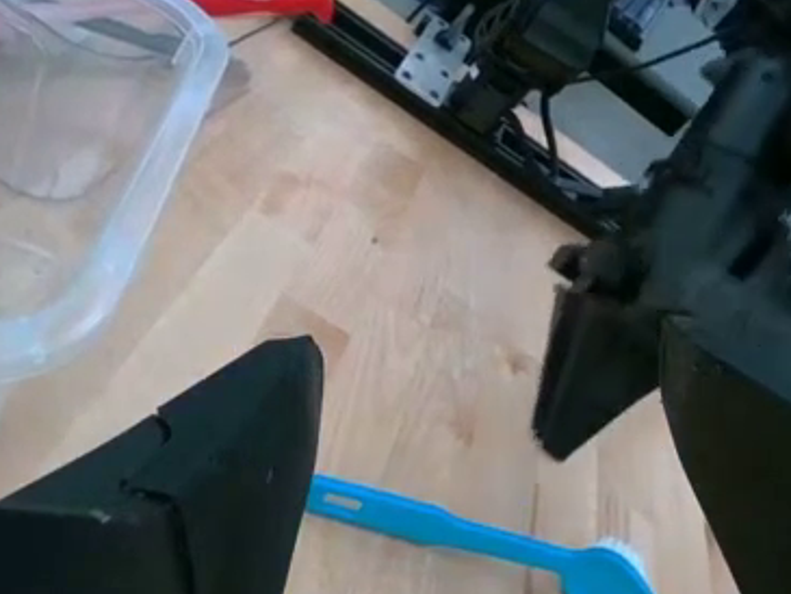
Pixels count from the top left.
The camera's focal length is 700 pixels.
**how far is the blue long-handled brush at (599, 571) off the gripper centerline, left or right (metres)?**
Right by 0.083m

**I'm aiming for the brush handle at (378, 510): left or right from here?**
Left

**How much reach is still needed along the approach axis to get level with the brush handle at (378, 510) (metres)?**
0.171m

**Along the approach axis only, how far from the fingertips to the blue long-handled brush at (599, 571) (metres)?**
0.183m

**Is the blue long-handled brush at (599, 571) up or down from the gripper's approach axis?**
Down

